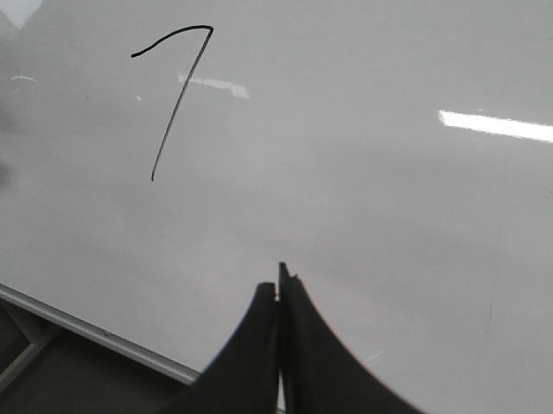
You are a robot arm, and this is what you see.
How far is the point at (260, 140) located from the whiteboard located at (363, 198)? 4.1 inches.
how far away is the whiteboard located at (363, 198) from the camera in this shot 13.6 inches.
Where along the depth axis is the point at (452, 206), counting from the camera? 12.6 inches.
